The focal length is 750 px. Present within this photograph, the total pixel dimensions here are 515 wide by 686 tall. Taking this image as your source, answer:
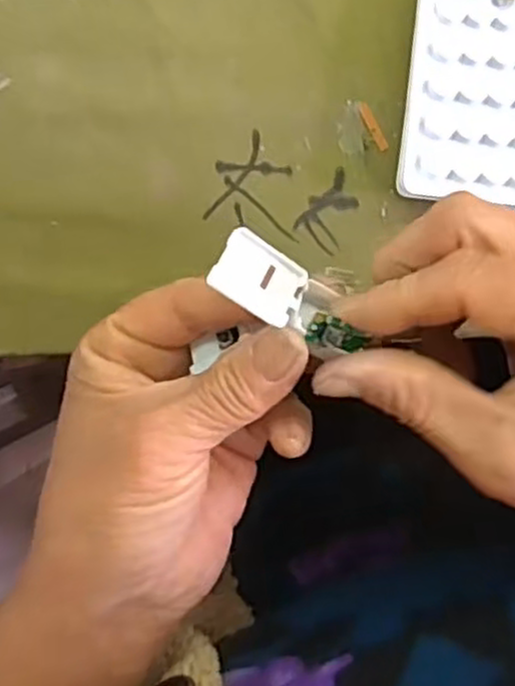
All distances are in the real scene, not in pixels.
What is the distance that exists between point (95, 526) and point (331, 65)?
0.192 m

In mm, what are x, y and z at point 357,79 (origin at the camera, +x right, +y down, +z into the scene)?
(41, -109, 295)

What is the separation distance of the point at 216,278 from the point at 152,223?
99 millimetres

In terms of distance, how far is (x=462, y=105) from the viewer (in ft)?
0.927

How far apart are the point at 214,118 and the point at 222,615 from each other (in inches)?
9.30

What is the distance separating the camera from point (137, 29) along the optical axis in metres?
0.298

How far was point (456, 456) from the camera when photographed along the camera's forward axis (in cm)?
21.9

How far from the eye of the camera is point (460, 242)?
21.0 centimetres

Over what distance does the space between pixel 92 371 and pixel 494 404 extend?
127 mm

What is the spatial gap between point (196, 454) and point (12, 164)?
149 millimetres

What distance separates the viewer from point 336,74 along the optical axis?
0.971 ft

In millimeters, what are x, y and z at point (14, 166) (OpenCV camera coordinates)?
(-98, -73, 304)

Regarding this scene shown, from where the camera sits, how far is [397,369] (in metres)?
0.218

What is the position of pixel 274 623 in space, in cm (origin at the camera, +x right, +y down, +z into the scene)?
(0.9, 11.9, 35.9)

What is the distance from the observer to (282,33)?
0.295 meters

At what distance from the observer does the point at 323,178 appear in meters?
0.300

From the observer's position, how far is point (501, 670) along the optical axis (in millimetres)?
259
